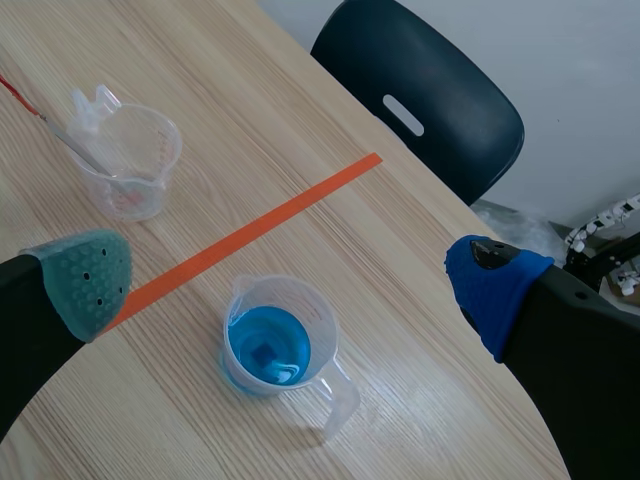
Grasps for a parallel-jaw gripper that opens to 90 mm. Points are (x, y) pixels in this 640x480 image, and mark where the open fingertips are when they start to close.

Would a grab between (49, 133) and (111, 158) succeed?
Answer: Yes

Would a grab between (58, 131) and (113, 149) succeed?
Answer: Yes

